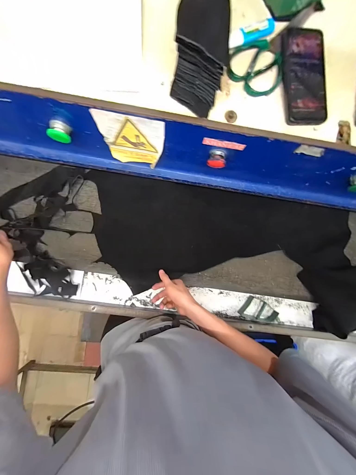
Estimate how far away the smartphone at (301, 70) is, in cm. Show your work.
Edges: (301, 27), (306, 125)
Physical size across the view ~ 17.2 cm
Size in the image = sqrt((306 - 301)**2 + (125 - 27)**2) = 98 px
Focal length ~ 180 px
Depth = focal length * physical size / size in the image = 180 * 17.2 / 98 = 31.6 cm
